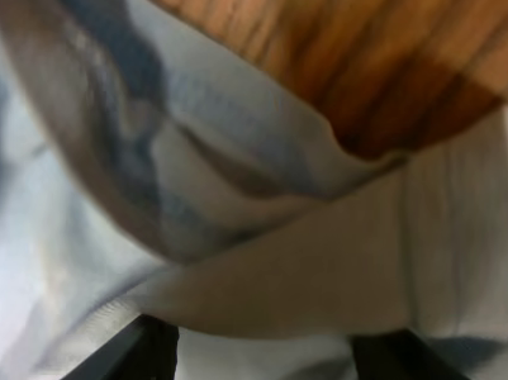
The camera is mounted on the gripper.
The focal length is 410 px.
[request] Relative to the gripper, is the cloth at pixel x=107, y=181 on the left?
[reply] Yep
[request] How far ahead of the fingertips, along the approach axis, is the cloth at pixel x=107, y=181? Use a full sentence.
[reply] Depth-wise, along the approach, the cloth at pixel x=107, y=181 lies in front of the fingers by 1.5 cm.
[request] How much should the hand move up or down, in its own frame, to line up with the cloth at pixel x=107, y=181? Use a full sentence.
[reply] The gripper's vertical error to the cloth at pixel x=107, y=181, expressed in its own frame, is 3.0 cm up.
